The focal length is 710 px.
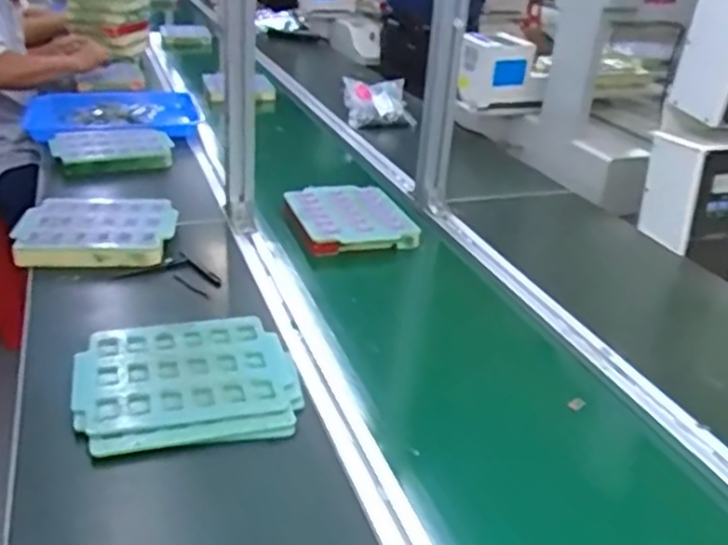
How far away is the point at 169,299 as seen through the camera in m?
0.953

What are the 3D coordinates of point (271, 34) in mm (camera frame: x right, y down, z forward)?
(-360, -924, 2720)

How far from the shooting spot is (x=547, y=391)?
1.310m

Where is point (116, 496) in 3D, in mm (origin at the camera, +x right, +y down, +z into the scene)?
(-225, 204, 651)

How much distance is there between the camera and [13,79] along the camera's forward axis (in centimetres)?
163.6

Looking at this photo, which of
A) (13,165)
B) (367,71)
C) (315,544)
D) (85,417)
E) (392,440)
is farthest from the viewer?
(367,71)

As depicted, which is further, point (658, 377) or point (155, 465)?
point (658, 377)

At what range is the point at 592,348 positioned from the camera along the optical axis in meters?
0.904

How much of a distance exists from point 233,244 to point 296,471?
48.3 centimetres

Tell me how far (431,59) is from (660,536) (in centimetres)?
83.7

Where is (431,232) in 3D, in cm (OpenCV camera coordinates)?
(11.9, -7.3, 127.6)

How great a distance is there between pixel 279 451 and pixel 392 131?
116.1cm

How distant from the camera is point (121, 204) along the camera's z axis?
1101mm

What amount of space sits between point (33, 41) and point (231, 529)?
2.076 metres

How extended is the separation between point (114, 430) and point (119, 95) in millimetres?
1159

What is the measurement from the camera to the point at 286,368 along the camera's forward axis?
0.794 m

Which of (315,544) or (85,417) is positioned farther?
(85,417)

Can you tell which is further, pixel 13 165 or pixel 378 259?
pixel 13 165

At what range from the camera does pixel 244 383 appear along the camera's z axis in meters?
0.763

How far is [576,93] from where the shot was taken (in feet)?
4.938

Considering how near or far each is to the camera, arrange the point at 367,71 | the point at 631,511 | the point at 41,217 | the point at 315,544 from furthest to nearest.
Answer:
the point at 367,71, the point at 631,511, the point at 41,217, the point at 315,544

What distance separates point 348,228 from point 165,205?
0.293 meters

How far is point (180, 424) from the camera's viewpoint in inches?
28.09
